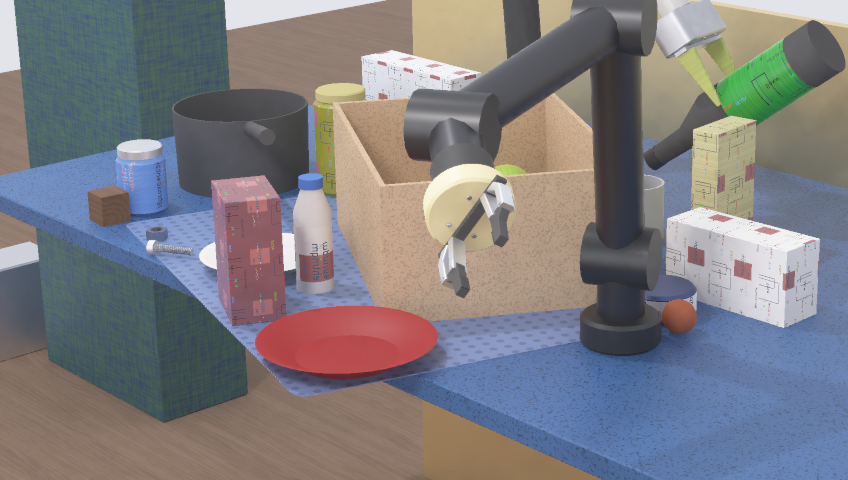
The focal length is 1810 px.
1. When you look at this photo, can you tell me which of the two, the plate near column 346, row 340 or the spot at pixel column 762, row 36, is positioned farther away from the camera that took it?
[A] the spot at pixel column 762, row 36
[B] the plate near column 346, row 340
[A]
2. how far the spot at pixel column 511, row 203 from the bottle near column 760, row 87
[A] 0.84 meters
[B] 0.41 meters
[A]
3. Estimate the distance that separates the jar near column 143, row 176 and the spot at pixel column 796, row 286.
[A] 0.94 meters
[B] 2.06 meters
[A]
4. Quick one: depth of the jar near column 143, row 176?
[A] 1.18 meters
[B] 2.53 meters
[B]
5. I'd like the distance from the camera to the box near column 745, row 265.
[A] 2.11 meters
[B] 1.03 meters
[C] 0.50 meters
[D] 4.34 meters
[A]
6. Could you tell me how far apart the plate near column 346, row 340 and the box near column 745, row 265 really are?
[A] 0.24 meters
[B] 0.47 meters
[B]
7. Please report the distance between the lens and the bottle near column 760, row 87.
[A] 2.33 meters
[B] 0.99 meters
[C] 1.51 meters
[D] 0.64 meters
[A]
